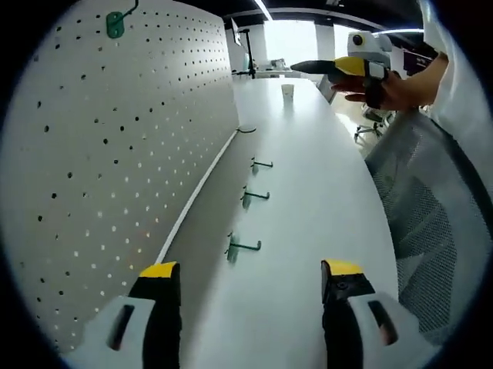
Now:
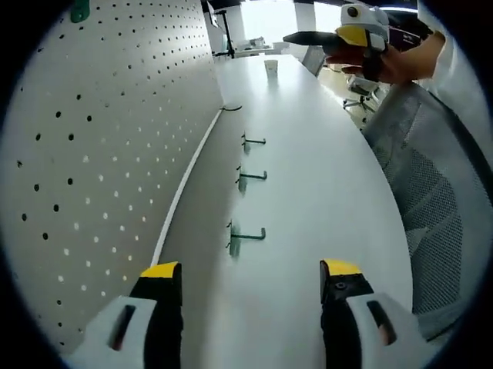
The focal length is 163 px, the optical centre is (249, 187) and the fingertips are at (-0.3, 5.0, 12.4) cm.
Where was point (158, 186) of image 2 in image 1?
[173, 194]
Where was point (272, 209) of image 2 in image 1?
[270, 225]
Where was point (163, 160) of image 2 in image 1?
[180, 172]
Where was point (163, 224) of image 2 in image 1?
[171, 229]
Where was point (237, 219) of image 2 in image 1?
[238, 231]
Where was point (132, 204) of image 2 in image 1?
[149, 205]
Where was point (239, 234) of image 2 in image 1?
[237, 243]
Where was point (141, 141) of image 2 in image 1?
[163, 154]
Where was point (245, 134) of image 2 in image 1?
[255, 156]
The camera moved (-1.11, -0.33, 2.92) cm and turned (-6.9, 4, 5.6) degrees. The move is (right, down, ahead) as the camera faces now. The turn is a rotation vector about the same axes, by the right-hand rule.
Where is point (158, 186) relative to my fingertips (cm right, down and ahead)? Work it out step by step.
In image 1: (173, 194)
Lens distortion: too large to triangulate
Depth ≈ 19.7 cm
Right of the camera ≈ -12.3 cm
Down from the camera ≈ -0.2 cm
From the fingertips = (right, down, depth) - fingertips = (-12.3, -0.2, 19.7) - (-0.3, 5.0, 12.4) = (-12.0, -5.2, 7.3) cm
Between the fingers? no
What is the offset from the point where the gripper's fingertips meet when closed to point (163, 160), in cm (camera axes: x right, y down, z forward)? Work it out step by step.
In image 1: (180, 172)
Lens distortion: too large to triangulate
Depth ≈ 20.5 cm
Right of the camera ≈ -12.0 cm
Down from the camera ≈ -3.9 cm
From the fingertips = (right, down, depth) - fingertips = (-12.0, -3.9, 20.5) - (-0.3, 5.0, 12.4) = (-11.7, -8.9, 8.1) cm
Between the fingers? no
